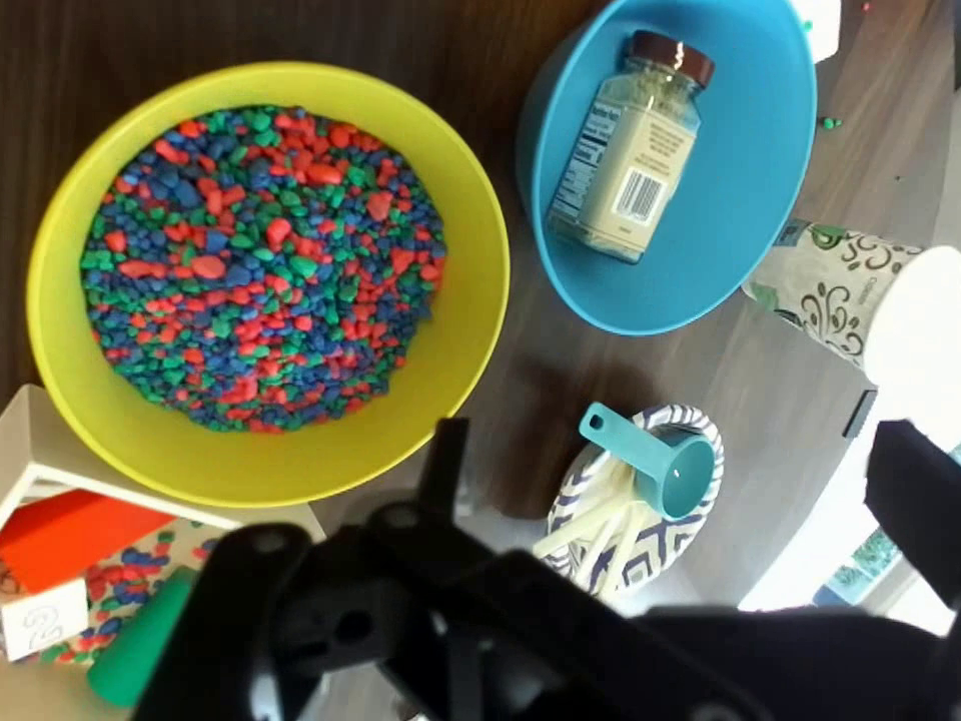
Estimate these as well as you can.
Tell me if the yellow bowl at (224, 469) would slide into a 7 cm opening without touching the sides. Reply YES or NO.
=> NO
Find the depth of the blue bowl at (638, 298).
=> ~40 cm
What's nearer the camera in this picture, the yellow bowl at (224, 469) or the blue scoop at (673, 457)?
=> the yellow bowl
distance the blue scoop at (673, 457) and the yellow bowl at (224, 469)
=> ~28 cm
